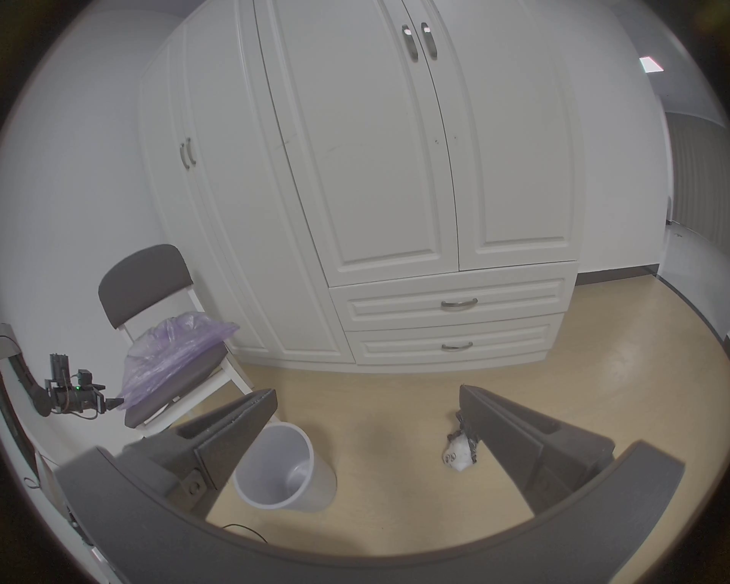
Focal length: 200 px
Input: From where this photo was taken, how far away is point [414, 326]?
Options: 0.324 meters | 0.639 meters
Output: 0.639 meters
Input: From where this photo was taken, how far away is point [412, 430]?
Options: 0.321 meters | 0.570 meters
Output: 0.570 meters
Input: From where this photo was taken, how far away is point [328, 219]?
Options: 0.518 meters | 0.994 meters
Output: 0.518 meters
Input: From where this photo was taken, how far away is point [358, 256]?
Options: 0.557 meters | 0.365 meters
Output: 0.557 meters
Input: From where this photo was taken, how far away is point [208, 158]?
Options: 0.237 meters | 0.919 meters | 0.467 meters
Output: 0.467 meters
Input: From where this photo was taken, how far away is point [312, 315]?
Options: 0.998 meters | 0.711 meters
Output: 0.711 meters
